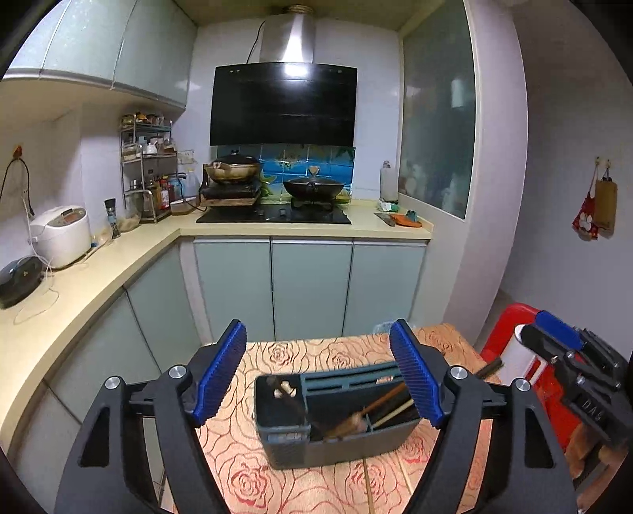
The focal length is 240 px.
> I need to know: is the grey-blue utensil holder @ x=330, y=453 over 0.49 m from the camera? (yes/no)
no
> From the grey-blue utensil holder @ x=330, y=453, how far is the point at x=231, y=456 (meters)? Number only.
0.163
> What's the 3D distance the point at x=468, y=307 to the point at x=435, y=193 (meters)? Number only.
0.564
